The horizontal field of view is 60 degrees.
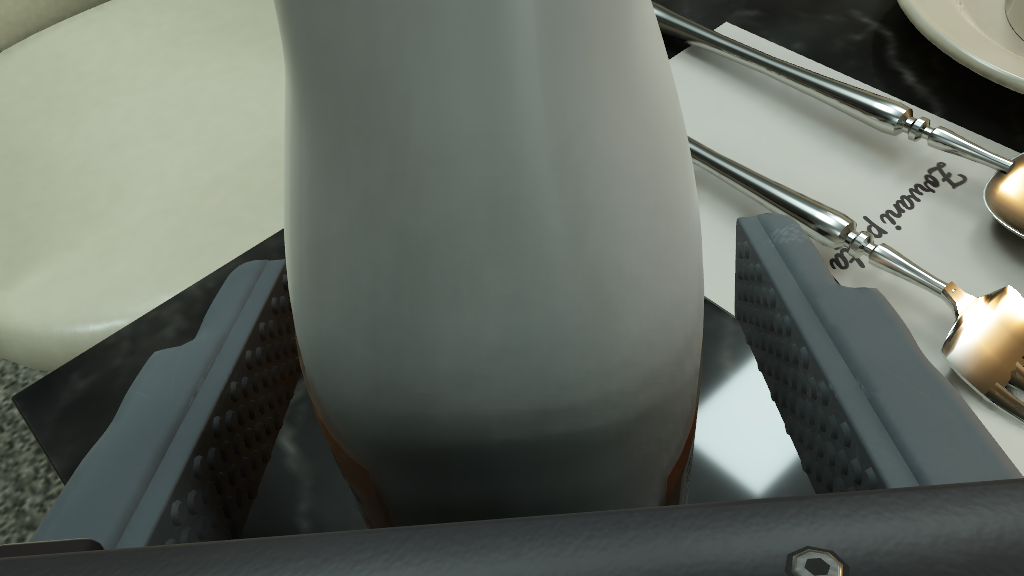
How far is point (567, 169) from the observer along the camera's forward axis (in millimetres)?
85

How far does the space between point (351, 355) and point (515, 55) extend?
3.6cm

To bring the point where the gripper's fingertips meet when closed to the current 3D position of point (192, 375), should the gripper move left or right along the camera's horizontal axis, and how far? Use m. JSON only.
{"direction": "left", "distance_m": 0.046}

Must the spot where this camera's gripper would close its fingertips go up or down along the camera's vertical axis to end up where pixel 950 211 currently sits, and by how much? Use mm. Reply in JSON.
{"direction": "up", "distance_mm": 21}

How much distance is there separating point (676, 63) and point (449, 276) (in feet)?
0.811

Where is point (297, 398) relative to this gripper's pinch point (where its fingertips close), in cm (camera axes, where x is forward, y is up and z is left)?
(7.0, -3.0, 5.7)

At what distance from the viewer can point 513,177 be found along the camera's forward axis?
0.084 meters

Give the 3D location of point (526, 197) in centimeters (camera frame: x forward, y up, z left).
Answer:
(8.4, 0.9, -0.1)

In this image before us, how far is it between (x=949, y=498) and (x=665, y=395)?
34 millimetres

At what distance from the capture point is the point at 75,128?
2.614ft

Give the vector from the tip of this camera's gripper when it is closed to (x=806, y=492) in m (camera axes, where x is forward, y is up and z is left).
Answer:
(0.039, -0.047, -0.067)

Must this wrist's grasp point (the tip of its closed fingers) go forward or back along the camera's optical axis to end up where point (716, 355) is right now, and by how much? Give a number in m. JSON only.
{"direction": "forward", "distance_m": 0.066}

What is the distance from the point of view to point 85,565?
77mm

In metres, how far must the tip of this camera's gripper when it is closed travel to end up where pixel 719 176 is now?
0.120

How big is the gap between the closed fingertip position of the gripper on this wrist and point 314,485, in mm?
86

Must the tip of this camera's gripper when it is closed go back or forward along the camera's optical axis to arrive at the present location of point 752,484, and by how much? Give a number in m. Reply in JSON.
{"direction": "forward", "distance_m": 0.041}

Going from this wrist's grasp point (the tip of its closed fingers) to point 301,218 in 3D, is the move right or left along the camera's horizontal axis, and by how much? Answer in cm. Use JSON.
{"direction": "left", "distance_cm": 2.3}

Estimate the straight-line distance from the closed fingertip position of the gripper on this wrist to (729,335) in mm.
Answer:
91

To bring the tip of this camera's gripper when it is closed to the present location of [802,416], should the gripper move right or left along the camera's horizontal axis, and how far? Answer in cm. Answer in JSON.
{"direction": "right", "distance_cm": 4.0}

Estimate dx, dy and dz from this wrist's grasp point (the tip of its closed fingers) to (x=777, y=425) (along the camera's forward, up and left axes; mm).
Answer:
(51, -34, -64)
